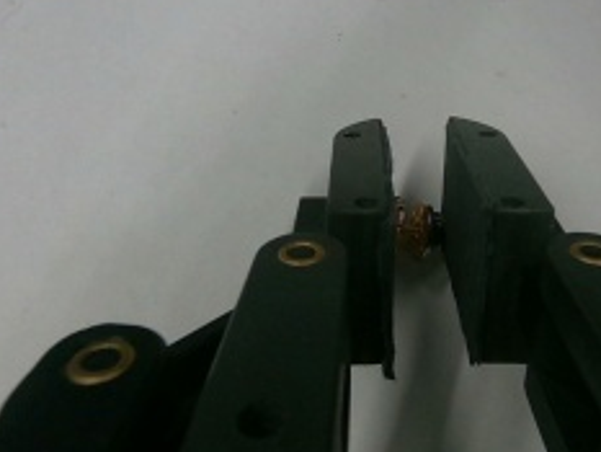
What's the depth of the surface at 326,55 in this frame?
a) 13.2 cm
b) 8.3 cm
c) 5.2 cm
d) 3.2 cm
a
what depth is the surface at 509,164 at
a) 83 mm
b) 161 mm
a
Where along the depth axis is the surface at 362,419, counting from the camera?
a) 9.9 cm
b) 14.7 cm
a
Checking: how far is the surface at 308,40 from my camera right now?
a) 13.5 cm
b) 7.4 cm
a
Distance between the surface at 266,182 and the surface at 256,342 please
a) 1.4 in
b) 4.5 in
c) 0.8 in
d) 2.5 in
d
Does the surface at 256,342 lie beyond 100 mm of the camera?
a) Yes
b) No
b
